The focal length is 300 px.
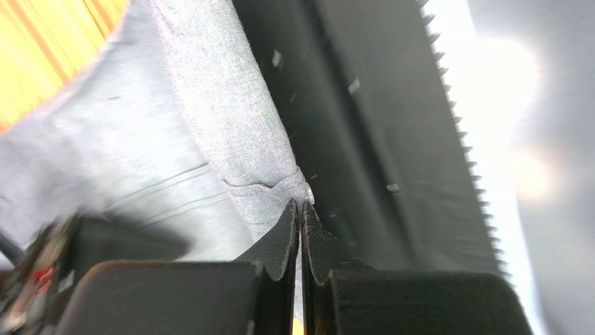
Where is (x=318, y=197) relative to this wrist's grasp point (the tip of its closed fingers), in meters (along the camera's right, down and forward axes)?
(0.014, 0.002, 0.088)

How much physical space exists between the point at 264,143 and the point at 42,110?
22.3 centimetres

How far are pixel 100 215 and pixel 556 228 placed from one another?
362 millimetres

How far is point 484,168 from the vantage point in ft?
0.65

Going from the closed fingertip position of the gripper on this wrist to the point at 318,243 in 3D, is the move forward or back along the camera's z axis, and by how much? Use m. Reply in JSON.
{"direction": "back", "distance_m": 0.058}

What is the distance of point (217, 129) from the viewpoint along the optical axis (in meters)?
0.17

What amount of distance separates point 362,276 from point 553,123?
0.686ft

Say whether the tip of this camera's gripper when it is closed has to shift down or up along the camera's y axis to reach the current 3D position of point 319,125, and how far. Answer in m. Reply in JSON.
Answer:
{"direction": "up", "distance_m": 0.050}

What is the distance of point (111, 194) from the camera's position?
263mm

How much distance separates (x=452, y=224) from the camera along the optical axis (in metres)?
0.22

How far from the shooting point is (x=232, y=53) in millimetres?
147

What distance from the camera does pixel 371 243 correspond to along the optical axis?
0.797 ft

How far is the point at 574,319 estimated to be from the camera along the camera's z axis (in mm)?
230

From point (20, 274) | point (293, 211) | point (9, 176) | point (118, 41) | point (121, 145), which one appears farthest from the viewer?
point (9, 176)

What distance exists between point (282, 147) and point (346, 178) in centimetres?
8.1

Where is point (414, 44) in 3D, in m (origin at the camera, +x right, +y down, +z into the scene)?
(0.067, -0.074, 0.178)

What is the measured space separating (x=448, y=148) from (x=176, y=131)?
0.20m

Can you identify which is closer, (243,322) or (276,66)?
(243,322)

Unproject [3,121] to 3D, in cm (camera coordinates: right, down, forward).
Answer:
(-27.3, -4.5, 27.4)

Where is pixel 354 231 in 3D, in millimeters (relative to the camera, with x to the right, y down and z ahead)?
(43, 49, 242)

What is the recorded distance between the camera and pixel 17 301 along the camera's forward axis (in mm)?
168

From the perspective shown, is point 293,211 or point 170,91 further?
point 170,91

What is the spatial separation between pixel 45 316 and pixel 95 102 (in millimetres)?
153

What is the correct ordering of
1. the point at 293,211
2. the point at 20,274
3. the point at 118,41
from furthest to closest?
the point at 118,41
the point at 20,274
the point at 293,211

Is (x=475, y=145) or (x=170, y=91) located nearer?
(x=475, y=145)

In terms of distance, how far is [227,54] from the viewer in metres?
0.15

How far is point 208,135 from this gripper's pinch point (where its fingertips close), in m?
0.07
